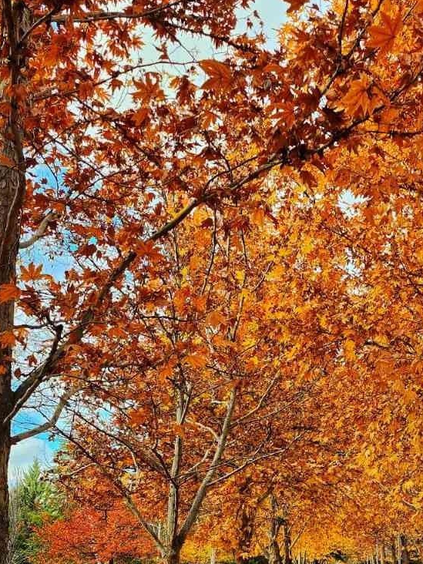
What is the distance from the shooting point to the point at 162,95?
15.9 ft

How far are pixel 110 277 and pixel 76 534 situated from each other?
32.0 metres

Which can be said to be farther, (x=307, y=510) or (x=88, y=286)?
(x=307, y=510)

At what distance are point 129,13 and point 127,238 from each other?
1706 mm

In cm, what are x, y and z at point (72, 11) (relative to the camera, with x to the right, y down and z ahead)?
(-91, -181, 524)

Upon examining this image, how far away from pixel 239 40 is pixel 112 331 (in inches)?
104

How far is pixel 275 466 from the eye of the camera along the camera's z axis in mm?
17162

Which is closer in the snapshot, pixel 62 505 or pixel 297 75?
pixel 297 75

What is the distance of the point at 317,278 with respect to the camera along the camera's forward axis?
36.0 ft

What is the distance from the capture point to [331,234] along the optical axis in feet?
36.1

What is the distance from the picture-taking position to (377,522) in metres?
25.8

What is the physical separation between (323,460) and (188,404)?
6.01m

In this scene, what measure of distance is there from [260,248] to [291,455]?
5524 millimetres

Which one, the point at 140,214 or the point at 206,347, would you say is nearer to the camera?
the point at 140,214

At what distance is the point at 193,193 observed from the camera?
213 inches

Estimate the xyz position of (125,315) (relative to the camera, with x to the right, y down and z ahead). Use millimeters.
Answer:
(-731, 318, 6130)

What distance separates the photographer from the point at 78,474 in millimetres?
13816

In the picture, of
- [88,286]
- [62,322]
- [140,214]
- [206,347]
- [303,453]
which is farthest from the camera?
[303,453]

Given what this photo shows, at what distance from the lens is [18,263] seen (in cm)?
697

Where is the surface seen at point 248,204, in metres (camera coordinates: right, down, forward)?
(0.32, -0.61, 5.74)

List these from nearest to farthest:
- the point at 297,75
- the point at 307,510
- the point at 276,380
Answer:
the point at 297,75 < the point at 276,380 < the point at 307,510

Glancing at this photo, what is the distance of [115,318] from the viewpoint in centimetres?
581

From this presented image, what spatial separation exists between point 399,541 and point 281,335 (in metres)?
28.3
